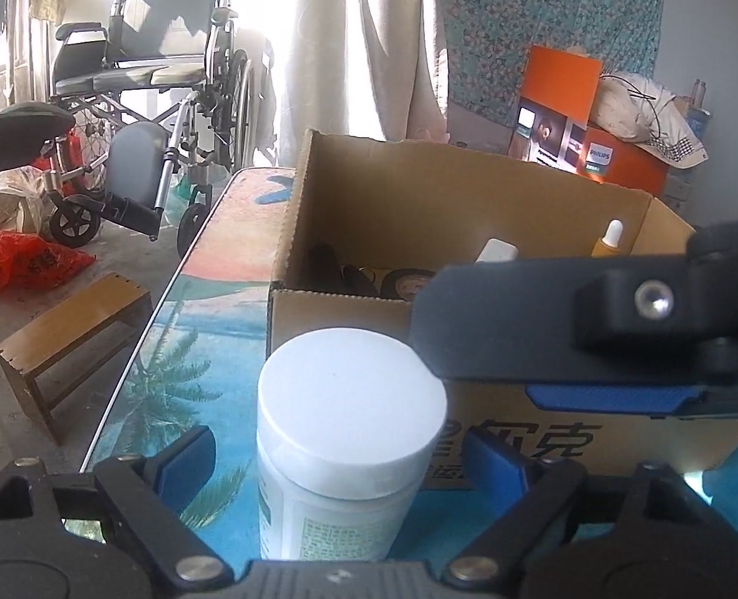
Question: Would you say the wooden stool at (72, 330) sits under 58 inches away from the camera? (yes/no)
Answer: yes

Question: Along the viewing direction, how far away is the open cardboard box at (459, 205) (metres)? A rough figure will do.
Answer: Roughly 0.37 metres from the viewpoint.

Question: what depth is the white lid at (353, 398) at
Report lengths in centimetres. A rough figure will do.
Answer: I'd say 13 centimetres.

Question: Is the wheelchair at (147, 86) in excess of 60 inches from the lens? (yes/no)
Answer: no

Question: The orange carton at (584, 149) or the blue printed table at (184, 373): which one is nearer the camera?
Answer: The blue printed table is closer to the camera.

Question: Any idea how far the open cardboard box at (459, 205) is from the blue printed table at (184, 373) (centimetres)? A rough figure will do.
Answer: approx 25 centimetres

